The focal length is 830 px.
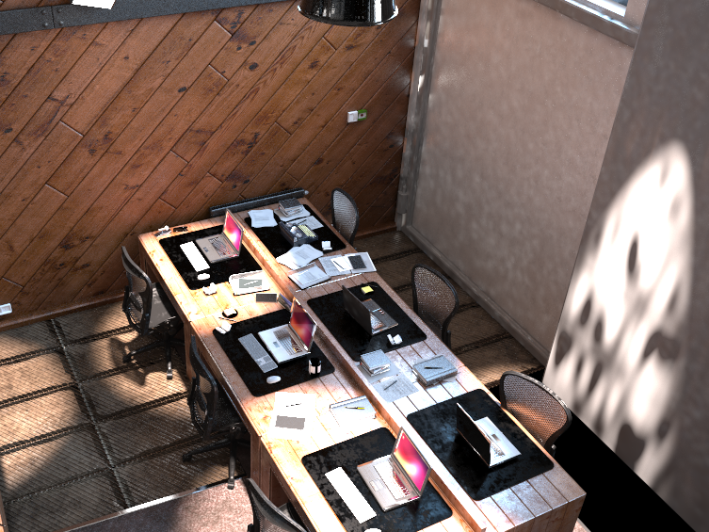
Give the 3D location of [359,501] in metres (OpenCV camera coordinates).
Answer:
(0.03, 1.50, 5.33)

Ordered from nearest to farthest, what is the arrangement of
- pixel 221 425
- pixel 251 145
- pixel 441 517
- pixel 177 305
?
pixel 441 517 < pixel 221 425 < pixel 177 305 < pixel 251 145

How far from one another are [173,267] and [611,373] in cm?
373

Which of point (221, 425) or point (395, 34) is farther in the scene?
point (395, 34)

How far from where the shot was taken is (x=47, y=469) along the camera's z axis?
20.6 feet

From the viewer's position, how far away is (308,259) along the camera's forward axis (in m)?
7.48

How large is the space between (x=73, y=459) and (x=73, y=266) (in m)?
1.98

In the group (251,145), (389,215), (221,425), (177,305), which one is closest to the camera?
(221,425)

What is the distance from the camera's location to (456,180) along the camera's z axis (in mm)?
8311

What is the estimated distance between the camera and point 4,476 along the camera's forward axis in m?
6.19

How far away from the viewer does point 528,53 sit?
6.97 meters

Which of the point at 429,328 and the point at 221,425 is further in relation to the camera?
the point at 429,328

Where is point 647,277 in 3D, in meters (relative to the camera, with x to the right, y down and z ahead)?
(2.05, 0.08, 5.97)

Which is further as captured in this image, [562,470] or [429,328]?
[429,328]

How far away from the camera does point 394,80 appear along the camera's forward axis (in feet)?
27.3

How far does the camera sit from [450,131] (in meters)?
8.20

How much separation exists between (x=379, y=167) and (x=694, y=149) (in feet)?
12.9

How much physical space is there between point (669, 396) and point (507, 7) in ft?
11.2

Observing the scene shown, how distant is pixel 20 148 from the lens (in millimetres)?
6736

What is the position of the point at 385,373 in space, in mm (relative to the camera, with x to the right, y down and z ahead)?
(234, 816, 6358)

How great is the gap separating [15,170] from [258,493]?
11.9 feet

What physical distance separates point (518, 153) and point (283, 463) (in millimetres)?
3505

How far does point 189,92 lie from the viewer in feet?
23.8
